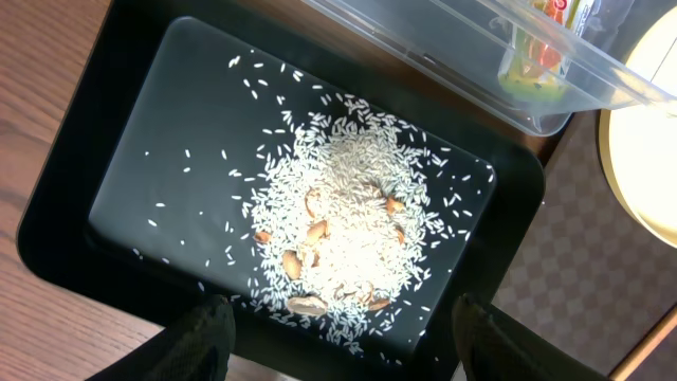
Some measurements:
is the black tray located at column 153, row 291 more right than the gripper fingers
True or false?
false

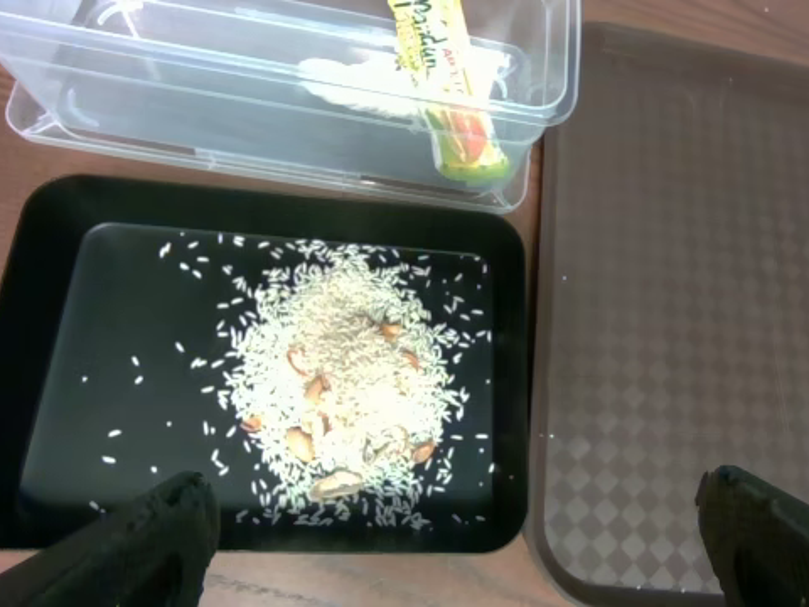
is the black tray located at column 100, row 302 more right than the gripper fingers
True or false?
false

